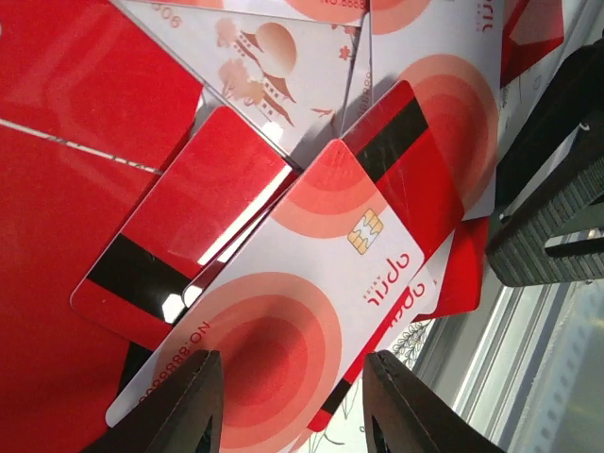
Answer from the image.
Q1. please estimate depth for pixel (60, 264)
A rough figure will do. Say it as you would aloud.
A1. Seventy-seven millimetres.

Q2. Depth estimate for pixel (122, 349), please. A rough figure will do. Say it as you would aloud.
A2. Eighty-seven millimetres.

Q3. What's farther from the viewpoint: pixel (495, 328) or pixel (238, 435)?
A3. Pixel (495, 328).

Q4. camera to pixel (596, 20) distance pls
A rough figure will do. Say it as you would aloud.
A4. Two hundred twenty-five millimetres.

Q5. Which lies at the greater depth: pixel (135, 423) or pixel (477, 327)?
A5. Pixel (477, 327).

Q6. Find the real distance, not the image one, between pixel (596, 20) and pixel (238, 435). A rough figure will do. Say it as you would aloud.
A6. Two hundred seventy millimetres.

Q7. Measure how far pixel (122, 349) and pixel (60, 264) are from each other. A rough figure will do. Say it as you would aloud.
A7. Twenty-three millimetres.

